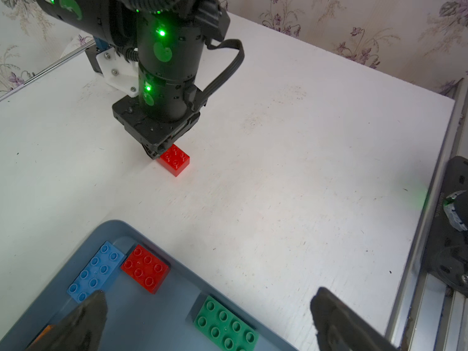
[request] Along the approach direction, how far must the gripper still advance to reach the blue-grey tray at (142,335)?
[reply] 7.5 cm
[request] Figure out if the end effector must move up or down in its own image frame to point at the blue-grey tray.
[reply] Down
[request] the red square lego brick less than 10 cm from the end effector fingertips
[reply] No
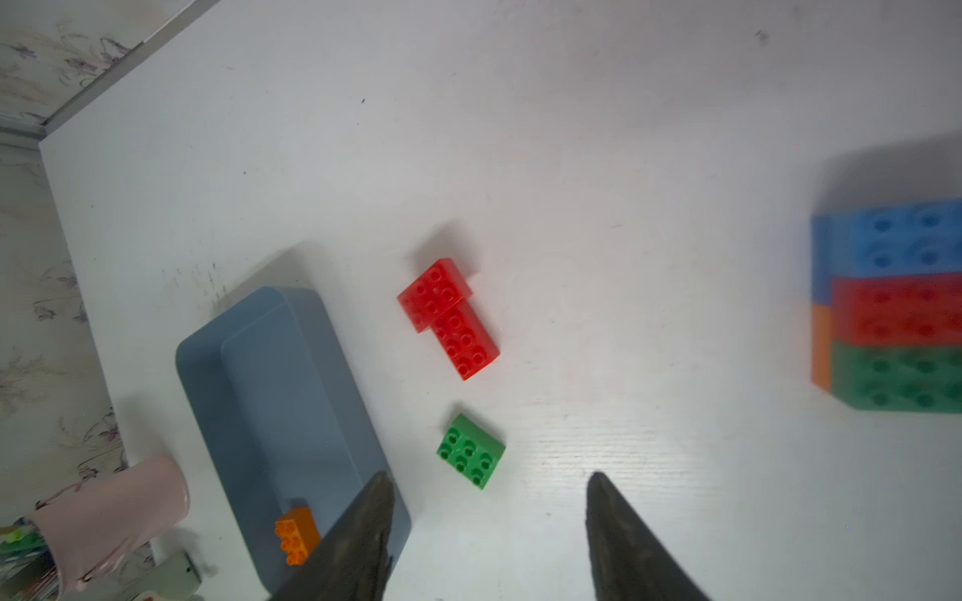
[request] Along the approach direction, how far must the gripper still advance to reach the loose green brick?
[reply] 12.9 cm
